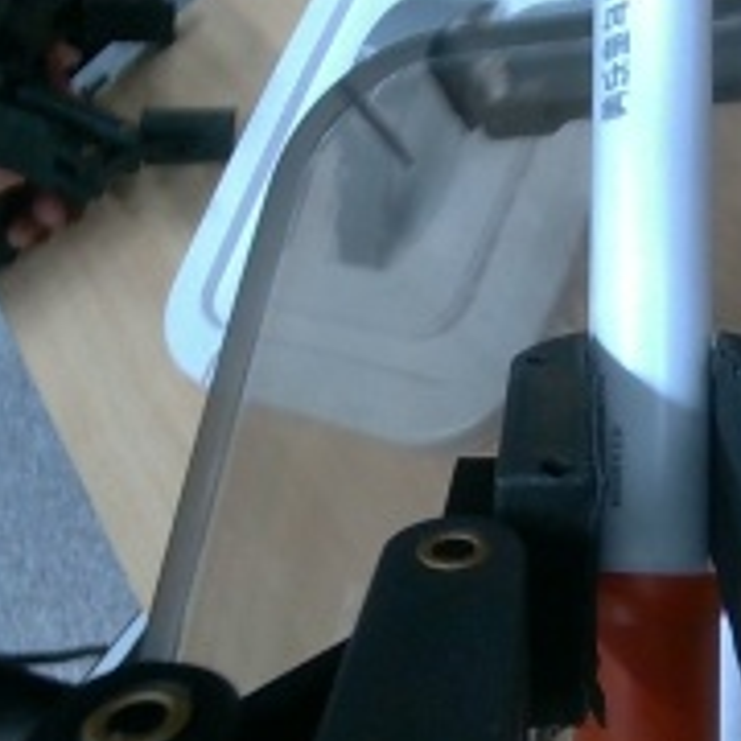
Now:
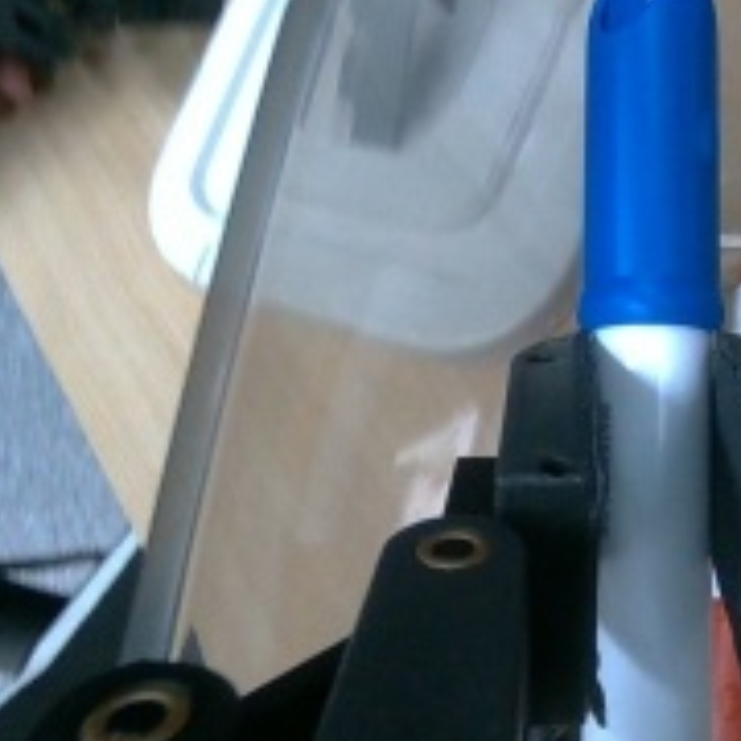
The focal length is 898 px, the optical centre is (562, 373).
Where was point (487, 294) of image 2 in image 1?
[457, 393]
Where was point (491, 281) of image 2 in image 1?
[461, 382]
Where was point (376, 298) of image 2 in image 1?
[362, 398]
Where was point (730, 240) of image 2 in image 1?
hidden
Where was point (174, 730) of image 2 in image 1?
on the gripper
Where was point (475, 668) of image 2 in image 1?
on the gripper
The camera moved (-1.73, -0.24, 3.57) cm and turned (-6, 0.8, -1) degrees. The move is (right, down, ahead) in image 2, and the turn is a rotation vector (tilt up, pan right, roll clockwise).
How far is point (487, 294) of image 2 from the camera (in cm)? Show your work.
In image 1: (457, 393)
Lens distortion: small
Without the rotation = (457, 393) rotated by (6, -0.8, 1) degrees = (444, 297)
Shift in x = 444 - 487 = -43 px
Pixels from centre = 444 - 562 = -118 px
Depth = (focal length * move right - pixels from centre * move ahead) / shift = (898 * (-1.73) - (-118) * 3.57) / (-43) = (-1553.54 - (-421.26)) / (-43) = -1132.28 / (-43) = 26.3 cm
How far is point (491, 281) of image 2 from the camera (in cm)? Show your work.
In image 1: (461, 382)
Lens distortion: small
Without the rotation = (461, 382) rotated by (6, -0.8, 1) degrees = (448, 286)
Shift in x = 448 - 491 = -43 px
Pixels from centre = 448 - 562 = -114 px
Depth = (focal length * move right - pixels from centre * move ahead) / shift = (898 * (-1.73) - (-114) * 3.57) / (-43) = (-1553.54 - (-406.98)) / (-43) = -1146.56 / (-43) = 26.7 cm
